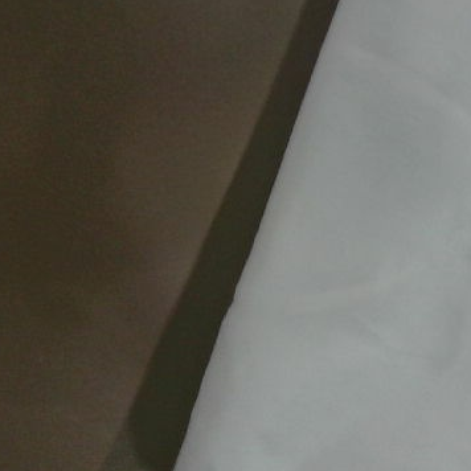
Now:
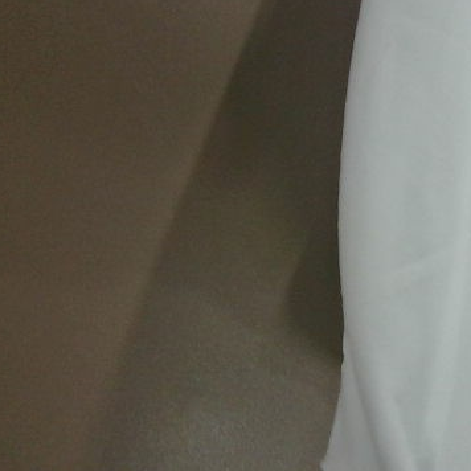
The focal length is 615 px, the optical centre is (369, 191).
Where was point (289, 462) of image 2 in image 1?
out of view
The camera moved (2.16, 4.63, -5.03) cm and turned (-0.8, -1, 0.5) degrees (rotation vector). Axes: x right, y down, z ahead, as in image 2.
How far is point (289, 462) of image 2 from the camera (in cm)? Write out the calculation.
In image 1: out of view, so can't triangulate
Estimated depth ≈ 24.0 cm
